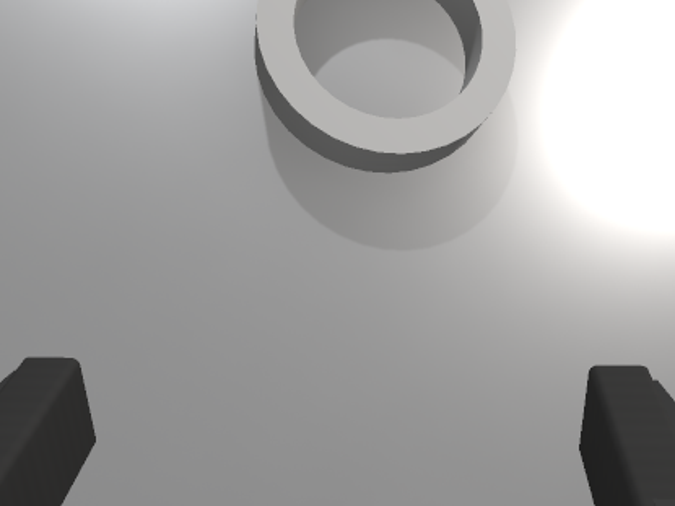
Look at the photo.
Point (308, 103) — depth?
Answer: About 29.8 cm
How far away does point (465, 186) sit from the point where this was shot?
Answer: About 32.6 cm
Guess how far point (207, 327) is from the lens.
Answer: About 30.0 cm
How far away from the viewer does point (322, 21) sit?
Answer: About 33.3 cm
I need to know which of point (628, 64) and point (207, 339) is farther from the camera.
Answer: Point (628, 64)
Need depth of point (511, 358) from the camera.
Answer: About 31.3 cm
